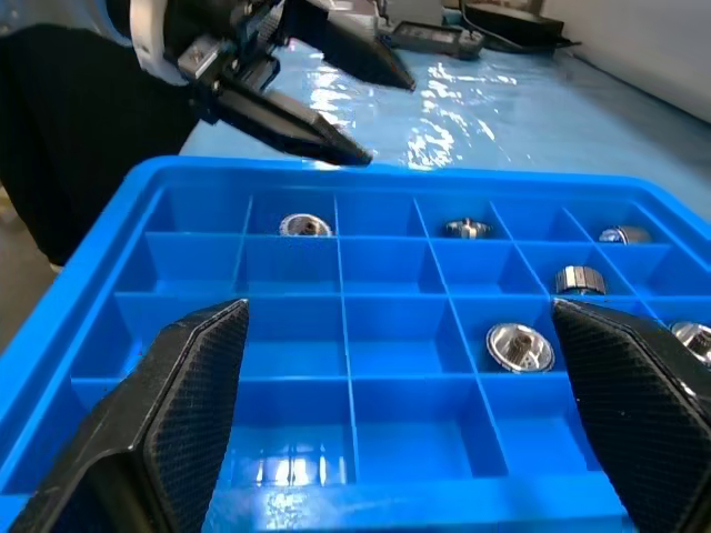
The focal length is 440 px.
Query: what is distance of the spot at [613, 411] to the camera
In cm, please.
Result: It's 7.9 cm away.
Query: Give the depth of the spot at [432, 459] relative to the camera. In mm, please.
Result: Around 184 mm.
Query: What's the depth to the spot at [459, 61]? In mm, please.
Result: 809 mm or so.
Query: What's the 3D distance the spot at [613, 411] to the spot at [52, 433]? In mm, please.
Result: Somewhere around 170 mm.
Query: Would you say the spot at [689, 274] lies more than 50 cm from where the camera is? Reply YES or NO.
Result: NO
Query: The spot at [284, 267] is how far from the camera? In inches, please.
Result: The depth is 10.0 in.
